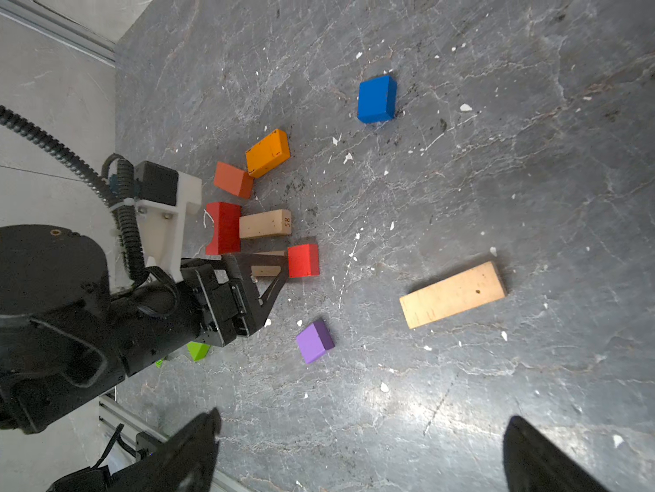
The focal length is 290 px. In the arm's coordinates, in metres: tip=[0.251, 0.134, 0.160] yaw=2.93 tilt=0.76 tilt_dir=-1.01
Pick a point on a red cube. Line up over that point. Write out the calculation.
Red cube: at (304, 267)
Going straight down, the gripper lands at: (468, 340)
Gap right in the image ≈ -0.154 m
Gap up in the image ≈ 0.054 m
Image right, in the arm's axes = (cos(yaw), sin(yaw)) = (cos(2.93), sin(2.93)) = (-0.978, 0.210)
Image up, in the arm's axes = (-sin(yaw), cos(yaw)) = (-0.210, -0.978)
Move = gap right · image right + gap up · image up = -0.154 · (-0.978, 0.210) + 0.054 · (-0.210, -0.978) = (0.139, -0.085) m
Goal = tip + move = (0.251, 0.134) + (0.139, -0.085) = (0.390, 0.049) m
Distance to move = √(0.139² + (-0.085)²) = 0.163 m
Lined up already (within 0.02 m)? 0.163 ≥ 0.02, so no
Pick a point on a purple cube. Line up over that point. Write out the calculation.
Purple cube: at (313, 339)
Going straight down, the gripper lands at: (468, 340)
Gap right in the image ≈ -0.143 m
Gap up in the image ≈ -0.012 m
Image right, in the arm's axes = (cos(yaw), sin(yaw)) = (cos(2.93), sin(2.93)) = (-0.978, 0.210)
Image up, in the arm's axes = (-sin(yaw), cos(yaw)) = (-0.210, -0.978)
Move = gap right · image right + gap up · image up = -0.143 · (-0.978, 0.210) + (-0.012) · (-0.210, -0.978) = (0.142, -0.018) m
Goal = tip + move = (0.251, 0.134) + (0.142, -0.018) = (0.393, 0.116) m
Distance to move = √(0.142² + (-0.018)²) = 0.143 m
Lined up already (within 0.02 m)? 0.143 ≥ 0.02, so no
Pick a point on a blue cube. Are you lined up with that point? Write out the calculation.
Blue cube: at (376, 93)
Going straight down, the gripper lands at: (468, 340)
Gap right in the image ≈ -0.067 m
Gap up in the image ≈ 0.192 m
Image right, in the arm's axes = (cos(yaw), sin(yaw)) = (cos(2.93), sin(2.93)) = (-0.978, 0.210)
Image up, in the arm's axes = (-sin(yaw), cos(yaw)) = (-0.210, -0.978)
Move = gap right · image right + gap up · image up = -0.067 · (-0.978, 0.210) + 0.192 · (-0.210, -0.978) = (0.025, -0.202) m
Goal = tip + move = (0.251, 0.134) + (0.025, -0.202) = (0.276, -0.068) m
Distance to move = √(0.025² + (-0.202)²) = 0.204 m
Lined up (within 0.02 m)? 0.204 ≥ 0.02, so no
